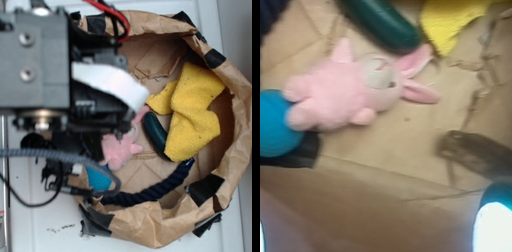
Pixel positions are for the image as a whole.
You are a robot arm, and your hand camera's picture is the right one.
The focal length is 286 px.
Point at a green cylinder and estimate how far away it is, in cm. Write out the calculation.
Position in the image: (379, 18)
Opposite edges: (365, 31), (390, 3)
Size in pixels = √((390 - 365)² + (31 - 3)²) = 38 px
Real size ≈ 2.4 cm
Depth = focal length · real size / size in pixels = 286 · 2.4 / 38 = 18.1 cm
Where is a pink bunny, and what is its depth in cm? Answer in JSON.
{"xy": [354, 89], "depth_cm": 16.9}
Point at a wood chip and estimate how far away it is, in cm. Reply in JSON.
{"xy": [480, 153], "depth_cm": 18.9}
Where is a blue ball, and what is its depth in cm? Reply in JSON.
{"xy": [268, 122], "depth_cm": 16.5}
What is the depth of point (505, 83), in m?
0.204
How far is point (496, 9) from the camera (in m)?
0.201
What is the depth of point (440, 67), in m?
0.205
